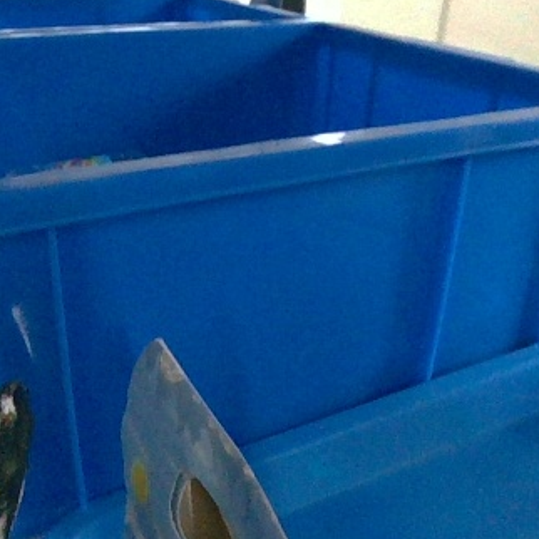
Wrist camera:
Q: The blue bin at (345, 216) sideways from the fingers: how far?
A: 3.0 cm right
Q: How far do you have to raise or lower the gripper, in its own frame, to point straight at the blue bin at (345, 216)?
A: 7.2 cm down
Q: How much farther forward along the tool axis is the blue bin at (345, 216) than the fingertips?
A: 19.4 cm
